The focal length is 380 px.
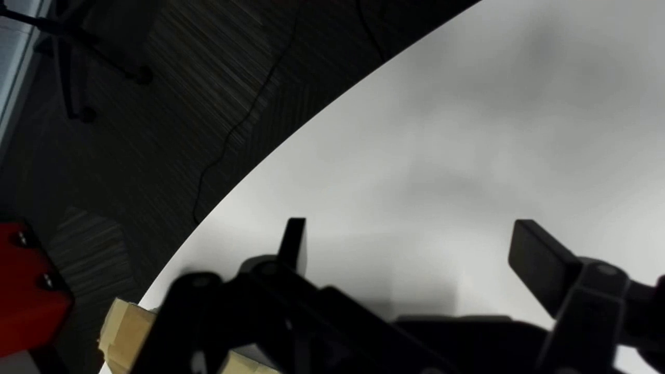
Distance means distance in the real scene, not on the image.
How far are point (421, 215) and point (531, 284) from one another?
136 millimetres

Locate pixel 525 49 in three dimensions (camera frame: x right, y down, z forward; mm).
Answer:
(122, -89, 243)

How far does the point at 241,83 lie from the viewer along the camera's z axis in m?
1.451

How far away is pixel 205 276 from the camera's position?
0.358 feet

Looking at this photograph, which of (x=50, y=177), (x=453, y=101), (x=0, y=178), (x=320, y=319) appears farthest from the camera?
(x=0, y=178)

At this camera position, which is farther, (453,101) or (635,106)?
(453,101)

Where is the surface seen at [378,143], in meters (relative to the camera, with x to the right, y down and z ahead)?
(0.033, -0.035, 0.290)

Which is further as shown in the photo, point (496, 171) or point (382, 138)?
point (382, 138)

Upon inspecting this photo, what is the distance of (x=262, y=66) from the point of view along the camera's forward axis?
1410mm

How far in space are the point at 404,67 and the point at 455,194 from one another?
0.099m

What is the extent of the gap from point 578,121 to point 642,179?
48 mm

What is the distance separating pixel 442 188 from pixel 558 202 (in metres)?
0.072

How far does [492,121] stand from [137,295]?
1.894 meters

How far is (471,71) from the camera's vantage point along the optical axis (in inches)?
10.15

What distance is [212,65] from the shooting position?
1.518m

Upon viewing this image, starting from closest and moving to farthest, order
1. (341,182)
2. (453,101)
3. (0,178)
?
(453,101) → (341,182) → (0,178)

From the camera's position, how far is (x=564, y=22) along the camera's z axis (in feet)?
0.765

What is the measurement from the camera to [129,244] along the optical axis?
1.787 m

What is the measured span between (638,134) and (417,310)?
177 millimetres

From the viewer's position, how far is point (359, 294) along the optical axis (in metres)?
0.301

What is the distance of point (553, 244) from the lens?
5.20 inches

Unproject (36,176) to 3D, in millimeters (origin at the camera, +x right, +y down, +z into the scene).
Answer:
(-1676, -67, 2147)

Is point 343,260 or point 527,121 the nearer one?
point 527,121
